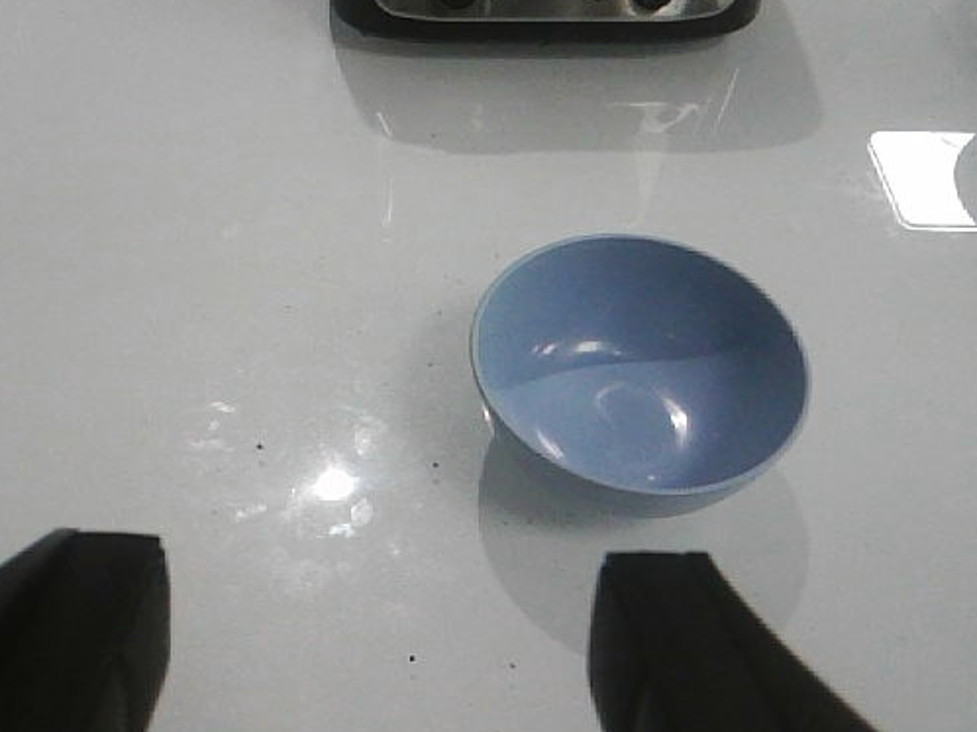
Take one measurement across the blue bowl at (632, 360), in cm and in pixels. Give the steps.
True span ~ 13.2 cm
Edges: (499, 277), (776, 456)
Span in pixels = sqrt((776 - 499)**2 + (456 - 277)**2) = 330 px
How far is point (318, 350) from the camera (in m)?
0.46
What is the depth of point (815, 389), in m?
0.45
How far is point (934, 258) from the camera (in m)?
0.50
